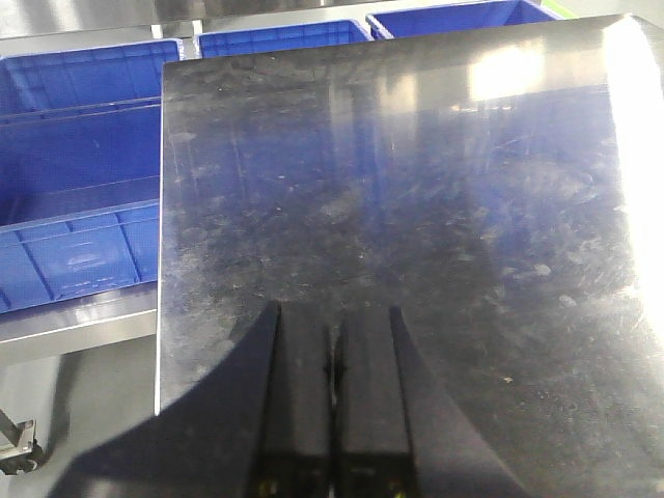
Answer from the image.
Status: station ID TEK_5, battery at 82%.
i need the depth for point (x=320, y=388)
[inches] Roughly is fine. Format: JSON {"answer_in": 4}
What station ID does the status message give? TEK_5
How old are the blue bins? I can't tell their age from a photo.
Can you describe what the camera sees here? A shiny, scuffed metal table with nothing on it fills most of the view, reflecting bright light and some blue. Blue plastic bins sit to the left and behind it, and a caster wheel shows near the floor at the lower left. The dark, blurry gripper is at the bottom of the view.
